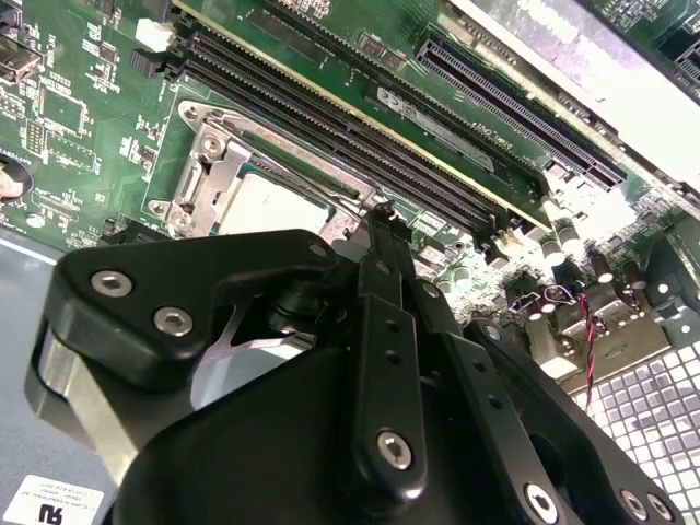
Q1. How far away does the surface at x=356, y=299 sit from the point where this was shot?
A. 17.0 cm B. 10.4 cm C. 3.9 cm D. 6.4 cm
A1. B

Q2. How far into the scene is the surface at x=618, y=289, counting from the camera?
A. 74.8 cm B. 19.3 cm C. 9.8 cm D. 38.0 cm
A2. B

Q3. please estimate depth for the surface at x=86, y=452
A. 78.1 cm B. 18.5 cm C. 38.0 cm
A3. B

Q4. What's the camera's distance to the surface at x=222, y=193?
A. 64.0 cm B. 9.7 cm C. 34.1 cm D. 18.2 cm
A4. D

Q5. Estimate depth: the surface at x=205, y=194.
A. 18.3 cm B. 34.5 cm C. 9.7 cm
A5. A

